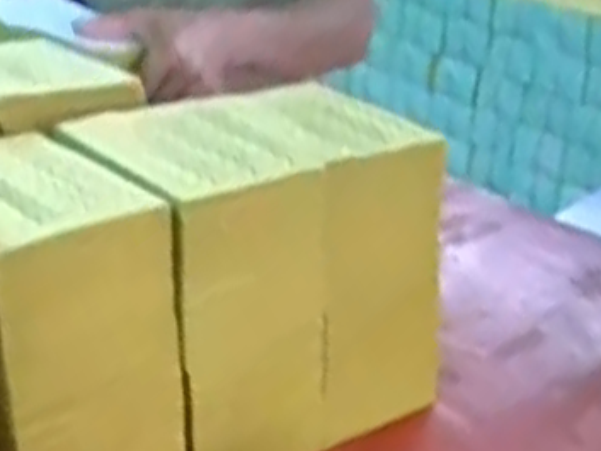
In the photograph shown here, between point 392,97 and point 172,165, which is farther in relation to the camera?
point 392,97

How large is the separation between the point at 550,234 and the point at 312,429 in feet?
1.595

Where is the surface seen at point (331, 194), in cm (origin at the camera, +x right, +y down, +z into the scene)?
(2.0, -2.0, 74.5)

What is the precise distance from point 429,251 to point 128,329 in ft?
0.821

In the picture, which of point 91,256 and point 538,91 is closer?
point 91,256

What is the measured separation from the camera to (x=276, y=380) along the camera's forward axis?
2.520 feet

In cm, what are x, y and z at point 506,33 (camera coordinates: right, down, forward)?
(46.7, -43.7, 255.3)

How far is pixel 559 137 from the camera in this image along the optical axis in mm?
2493

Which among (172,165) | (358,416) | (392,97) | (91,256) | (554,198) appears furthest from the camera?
(392,97)

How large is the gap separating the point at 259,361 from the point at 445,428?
188 millimetres

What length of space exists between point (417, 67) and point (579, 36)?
1.555 ft

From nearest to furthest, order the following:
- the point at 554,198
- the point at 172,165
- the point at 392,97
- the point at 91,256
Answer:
the point at 91,256, the point at 172,165, the point at 554,198, the point at 392,97

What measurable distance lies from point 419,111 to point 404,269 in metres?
1.958

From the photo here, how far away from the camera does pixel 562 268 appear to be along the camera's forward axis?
3.668 ft

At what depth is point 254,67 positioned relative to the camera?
42.27 inches

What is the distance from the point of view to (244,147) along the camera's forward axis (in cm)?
76.9

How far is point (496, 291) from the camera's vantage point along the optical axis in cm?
107.6

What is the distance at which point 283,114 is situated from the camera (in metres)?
0.825

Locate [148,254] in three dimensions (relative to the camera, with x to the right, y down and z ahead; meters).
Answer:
(-0.090, 0.017, 0.684)

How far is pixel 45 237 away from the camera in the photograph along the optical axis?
642 mm

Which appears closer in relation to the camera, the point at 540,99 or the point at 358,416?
the point at 358,416

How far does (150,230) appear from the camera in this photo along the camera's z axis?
2.226ft
